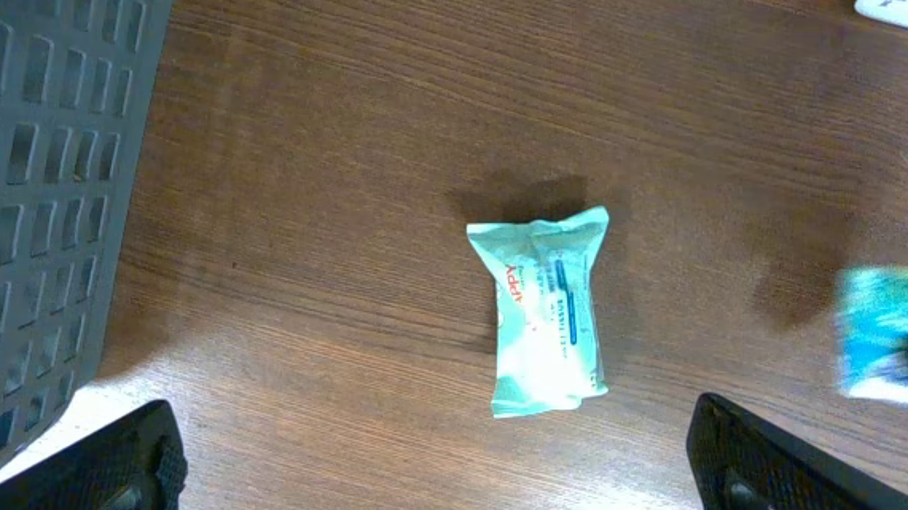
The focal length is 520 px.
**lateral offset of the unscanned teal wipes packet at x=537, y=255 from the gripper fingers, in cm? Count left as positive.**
-5.9

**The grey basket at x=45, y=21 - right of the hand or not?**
No.

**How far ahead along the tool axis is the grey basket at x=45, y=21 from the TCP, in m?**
0.169

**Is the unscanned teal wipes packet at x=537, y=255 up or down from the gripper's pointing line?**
down

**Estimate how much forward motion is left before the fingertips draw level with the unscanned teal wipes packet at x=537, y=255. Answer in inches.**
8.1

